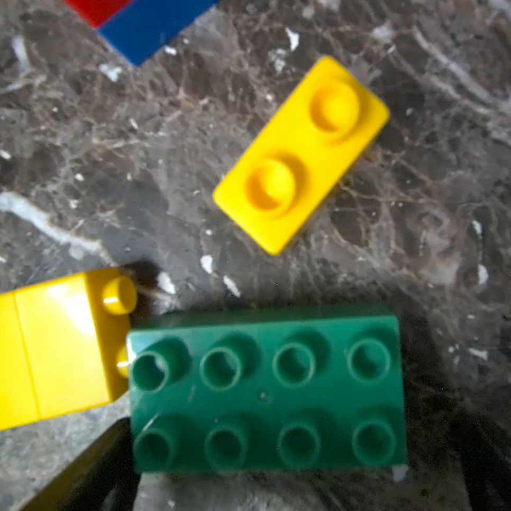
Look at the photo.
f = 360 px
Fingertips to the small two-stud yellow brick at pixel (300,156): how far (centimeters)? 7.1 cm
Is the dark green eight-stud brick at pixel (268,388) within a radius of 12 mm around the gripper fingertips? No
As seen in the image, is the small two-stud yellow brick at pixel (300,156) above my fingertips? Yes
